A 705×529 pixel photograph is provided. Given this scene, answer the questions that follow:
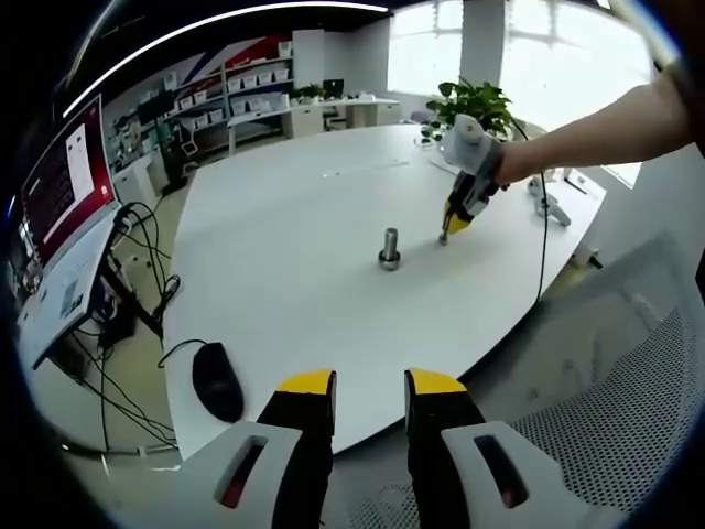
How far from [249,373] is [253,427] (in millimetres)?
236

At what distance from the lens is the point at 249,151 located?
3.023ft

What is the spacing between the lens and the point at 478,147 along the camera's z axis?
0.808 ft

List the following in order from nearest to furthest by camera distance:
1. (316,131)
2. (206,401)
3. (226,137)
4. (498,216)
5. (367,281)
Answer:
(206,401), (367,281), (498,216), (316,131), (226,137)

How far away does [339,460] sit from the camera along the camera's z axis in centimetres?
18.8

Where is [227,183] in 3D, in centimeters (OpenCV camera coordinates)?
(-47.0, -29.0, 65.5)

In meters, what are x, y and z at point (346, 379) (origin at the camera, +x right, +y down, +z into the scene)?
(-0.023, 0.130, 0.253)

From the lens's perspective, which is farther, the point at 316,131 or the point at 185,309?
the point at 316,131

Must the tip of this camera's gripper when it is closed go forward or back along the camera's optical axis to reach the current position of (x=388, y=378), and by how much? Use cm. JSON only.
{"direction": "forward", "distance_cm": 13.0}

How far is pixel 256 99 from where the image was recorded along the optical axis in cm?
363.1

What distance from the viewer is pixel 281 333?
294 millimetres

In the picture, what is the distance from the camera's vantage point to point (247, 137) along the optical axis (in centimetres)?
395.3

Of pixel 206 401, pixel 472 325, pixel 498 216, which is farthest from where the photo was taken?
pixel 498 216

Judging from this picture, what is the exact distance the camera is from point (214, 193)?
24.02 inches

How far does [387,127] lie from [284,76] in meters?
4.46

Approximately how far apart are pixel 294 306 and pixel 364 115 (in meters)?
3.72

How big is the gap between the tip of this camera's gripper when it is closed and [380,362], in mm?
159

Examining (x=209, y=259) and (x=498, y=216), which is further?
(x=498, y=216)

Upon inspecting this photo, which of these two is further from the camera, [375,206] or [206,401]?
[375,206]

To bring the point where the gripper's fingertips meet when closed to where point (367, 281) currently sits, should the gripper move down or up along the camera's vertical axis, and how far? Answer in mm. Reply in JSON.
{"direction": "up", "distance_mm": 31}

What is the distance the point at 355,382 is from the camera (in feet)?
0.82

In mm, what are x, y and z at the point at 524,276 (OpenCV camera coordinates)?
(299, 13, 367)

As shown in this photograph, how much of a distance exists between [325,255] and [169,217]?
2.98 metres

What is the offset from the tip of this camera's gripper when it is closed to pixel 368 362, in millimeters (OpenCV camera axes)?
(5, 63, 145)

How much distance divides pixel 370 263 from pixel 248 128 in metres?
5.24

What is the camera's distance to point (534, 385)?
231mm

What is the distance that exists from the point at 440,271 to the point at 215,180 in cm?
82.6
